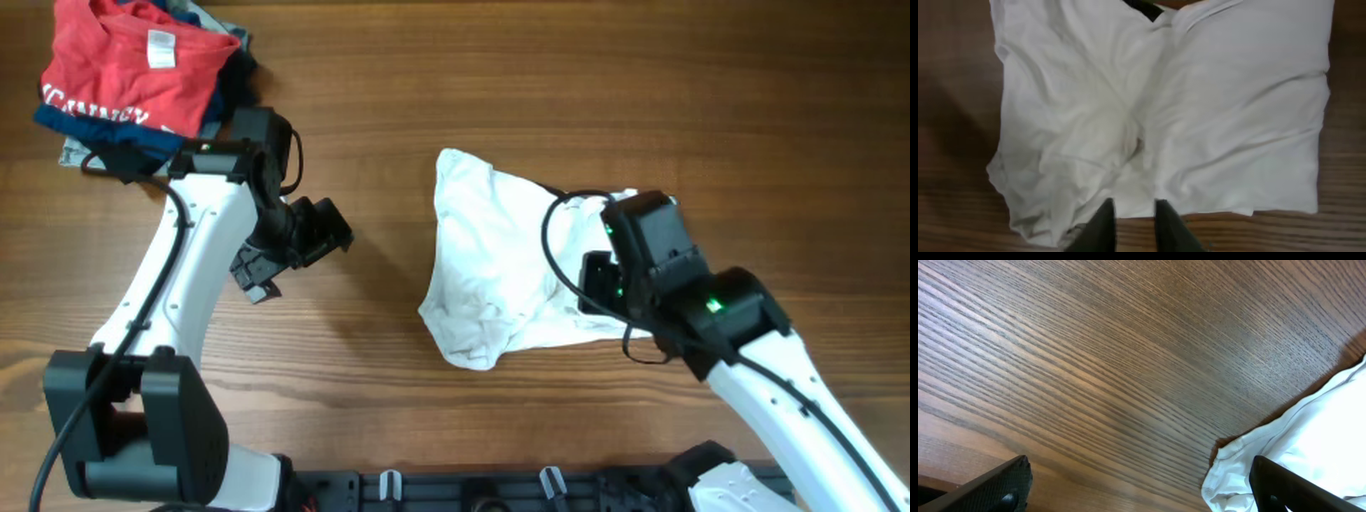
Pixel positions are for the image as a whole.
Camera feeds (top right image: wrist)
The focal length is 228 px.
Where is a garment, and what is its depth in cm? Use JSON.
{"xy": [1163, 105], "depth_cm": 21.2}
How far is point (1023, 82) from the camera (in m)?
0.265
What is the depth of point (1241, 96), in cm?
19.1
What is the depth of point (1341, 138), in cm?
21.6
